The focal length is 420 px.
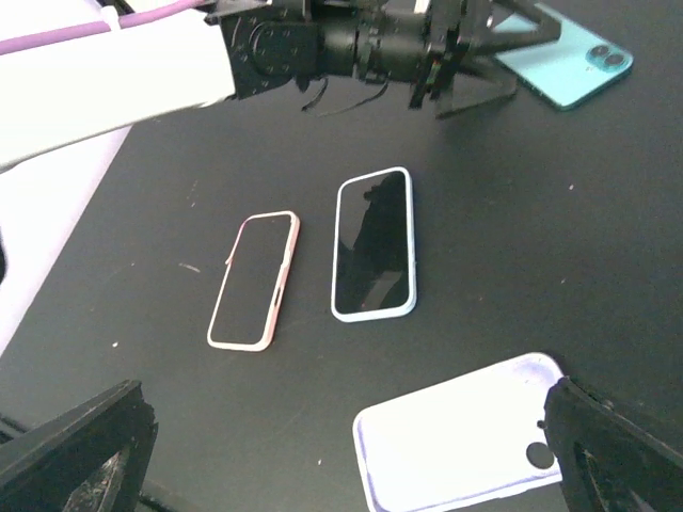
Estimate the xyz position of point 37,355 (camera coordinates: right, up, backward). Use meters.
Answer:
(-0.412, -0.136, -0.568)

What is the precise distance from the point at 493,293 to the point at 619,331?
0.085m

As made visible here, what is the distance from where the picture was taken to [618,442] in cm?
7.0

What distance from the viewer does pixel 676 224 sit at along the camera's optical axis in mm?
287

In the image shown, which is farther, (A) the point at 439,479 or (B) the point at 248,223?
(B) the point at 248,223

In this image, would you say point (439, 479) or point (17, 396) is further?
point (17, 396)

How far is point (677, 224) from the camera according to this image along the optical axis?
11.31 inches

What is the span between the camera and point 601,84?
0.357 metres

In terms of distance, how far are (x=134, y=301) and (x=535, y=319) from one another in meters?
0.455

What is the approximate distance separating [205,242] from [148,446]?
438 mm

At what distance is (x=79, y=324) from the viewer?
55.6 centimetres

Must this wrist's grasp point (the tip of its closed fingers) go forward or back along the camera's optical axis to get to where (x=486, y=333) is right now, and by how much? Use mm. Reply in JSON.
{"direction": "forward", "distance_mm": 216}

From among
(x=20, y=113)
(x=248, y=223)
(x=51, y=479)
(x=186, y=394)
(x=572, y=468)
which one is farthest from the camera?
(x=248, y=223)

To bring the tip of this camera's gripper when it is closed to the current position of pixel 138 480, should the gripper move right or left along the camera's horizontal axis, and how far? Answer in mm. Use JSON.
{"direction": "left", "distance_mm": 45}

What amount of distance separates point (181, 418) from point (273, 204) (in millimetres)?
246

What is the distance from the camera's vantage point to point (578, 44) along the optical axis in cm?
38.6

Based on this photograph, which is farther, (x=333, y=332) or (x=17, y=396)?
(x=17, y=396)

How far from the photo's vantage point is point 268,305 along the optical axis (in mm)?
410

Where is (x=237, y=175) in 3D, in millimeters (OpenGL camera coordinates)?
(-130, 107, -544)

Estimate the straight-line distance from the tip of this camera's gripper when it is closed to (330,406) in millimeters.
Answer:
262

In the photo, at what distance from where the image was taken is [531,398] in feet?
0.908

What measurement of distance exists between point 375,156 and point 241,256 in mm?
181

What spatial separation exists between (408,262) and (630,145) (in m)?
0.198

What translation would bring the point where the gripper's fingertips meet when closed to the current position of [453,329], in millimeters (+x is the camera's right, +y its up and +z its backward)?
(87, -23, -229)

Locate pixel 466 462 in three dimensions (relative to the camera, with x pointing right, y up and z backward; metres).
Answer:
(0.087, -0.137, -0.277)

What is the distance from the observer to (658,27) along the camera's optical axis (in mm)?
364

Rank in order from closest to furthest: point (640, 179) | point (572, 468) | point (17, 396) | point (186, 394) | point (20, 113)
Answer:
point (572, 468), point (20, 113), point (640, 179), point (186, 394), point (17, 396)
